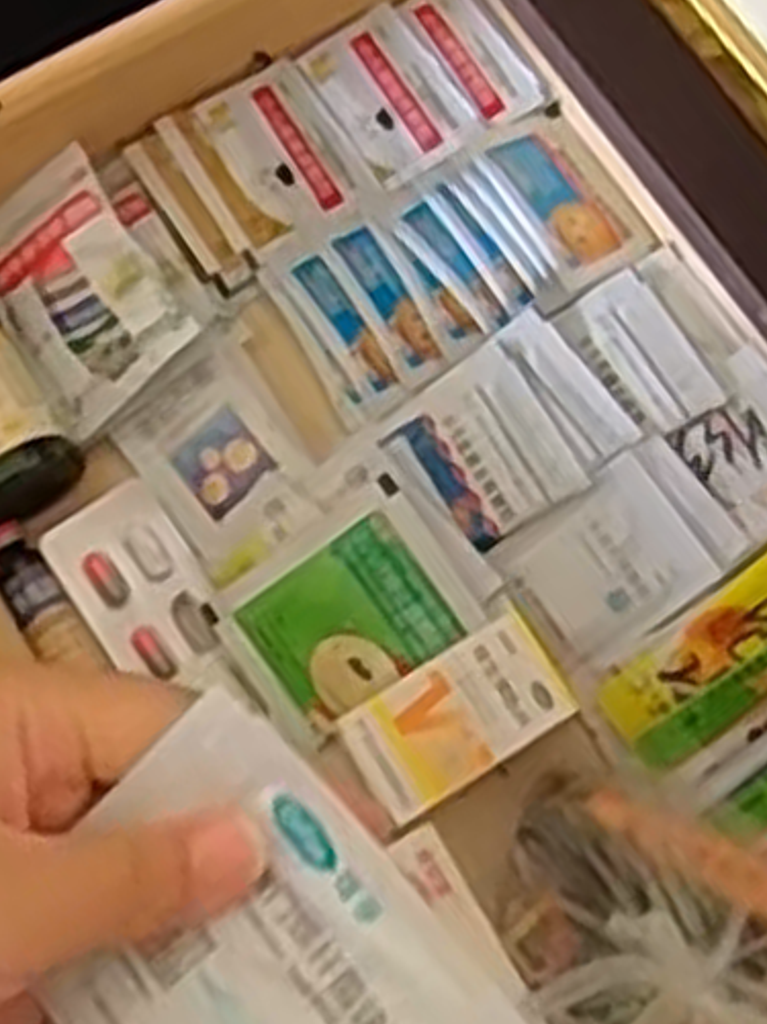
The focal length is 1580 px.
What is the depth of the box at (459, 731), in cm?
47.9
